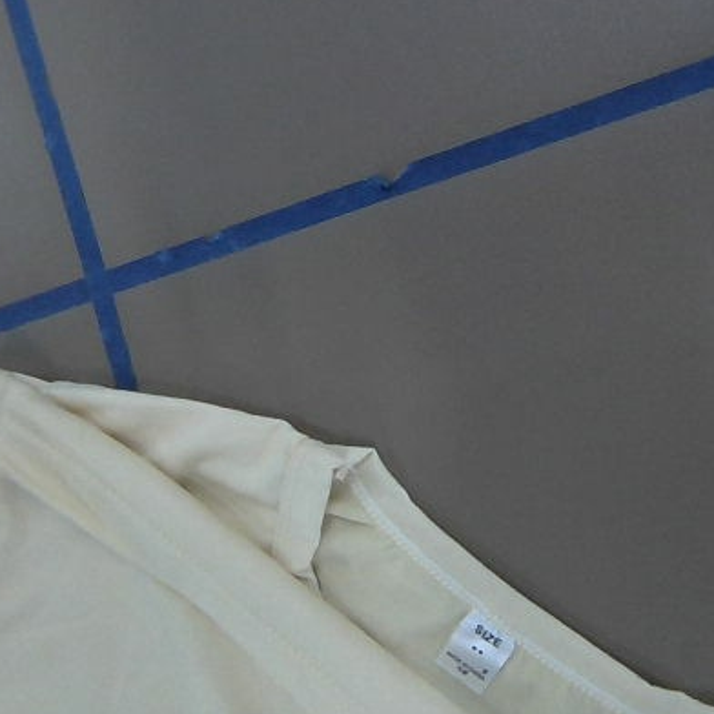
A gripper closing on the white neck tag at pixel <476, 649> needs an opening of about 2.1 cm.
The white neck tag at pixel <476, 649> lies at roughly 29.8 cm from the camera.
